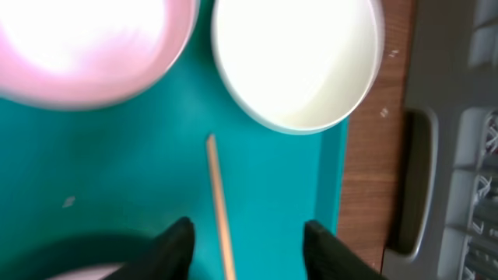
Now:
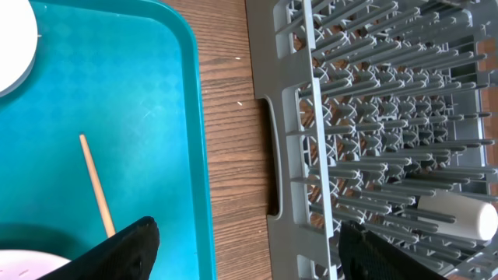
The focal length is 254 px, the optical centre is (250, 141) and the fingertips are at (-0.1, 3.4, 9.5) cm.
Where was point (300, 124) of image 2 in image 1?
[480, 159]
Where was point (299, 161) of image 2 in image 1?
[466, 205]
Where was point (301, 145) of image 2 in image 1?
[475, 187]
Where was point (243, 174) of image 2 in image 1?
[370, 197]
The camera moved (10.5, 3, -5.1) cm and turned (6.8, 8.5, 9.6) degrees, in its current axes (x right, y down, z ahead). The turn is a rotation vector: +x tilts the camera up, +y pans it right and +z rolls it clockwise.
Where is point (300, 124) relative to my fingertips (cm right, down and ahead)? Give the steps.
Same point in image 1: (480, 159)
Lens distortion: small
With the camera's turn undone = (480, 159) rotated by (-6.8, -8.5, -9.6) degrees = (423, 154)
Shift in x = 423 - 300 = 123 px
Pixels from centre = 423 - 250 = 173 px
Depth = (focal length * move right - pixels from centre * move ahead) / shift = (254 * 10.5 - 173 * (-5.1)) / 123 = (2667 - (-882.3)) / 123 = 3549.3 / 123 = 28.9 cm
Right of the camera = (x - centre x) * depth / focal length = (300 - 250) * 28.9 / 254 = 5.7 cm
Down from the camera = (y - centre y) * depth / focal length = (124 - 141) * 28.9 / 254 = -1.9 cm
Offset = (right, down, depth) - fingertips = (5.7, -1.9, 28.9) - (-0.1, 3.4, 9.5) = (5.8, -5.3, 19.4) cm
If I closed now, would that point be between the fingertips? no
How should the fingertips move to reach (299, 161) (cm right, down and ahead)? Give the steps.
Same point in image 1: (466, 205)
Lens distortion: small
With the camera's turn undone = (466, 205) rotated by (-6.8, -8.5, -9.6) degrees = (422, 198)
Shift in x = 422 - 299 = 123 px
Pixels from centre = 422 - 250 = 172 px
Depth = (focal length * move right - pixels from centre * move ahead) / shift = (254 * 10.5 - 172 * (-5.1)) / 123 = (2667 - (-877.2)) / 123 = 3544.2 / 123 = 28.8 cm
Right of the camera = (x - centre x) * depth / focal length = (299 - 250) * 28.8 / 254 = 5.6 cm
Down from the camera = (y - centre y) * depth / focal length = (161 - 141) * 28.8 / 254 = 2.3 cm
Offset = (right, down, depth) - fingertips = (5.6, 2.3, 28.8) - (-0.1, 3.4, 9.5) = (5.7, -1.1, 19.3) cm
If I closed now, would that point be between the fingertips? no
